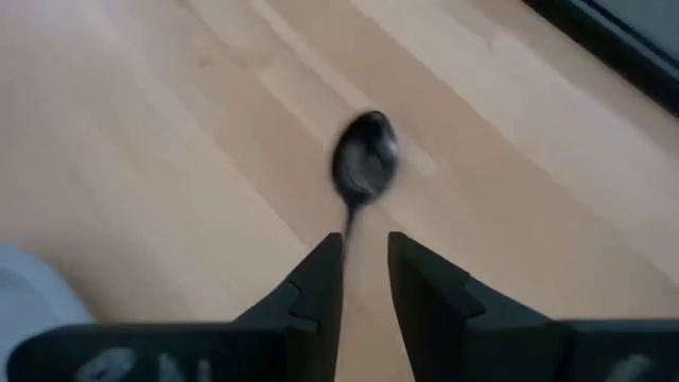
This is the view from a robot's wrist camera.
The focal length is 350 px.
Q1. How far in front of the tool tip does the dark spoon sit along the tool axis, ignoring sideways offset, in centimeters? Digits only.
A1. 11.0

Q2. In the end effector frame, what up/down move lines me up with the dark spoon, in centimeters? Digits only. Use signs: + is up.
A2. +0.5

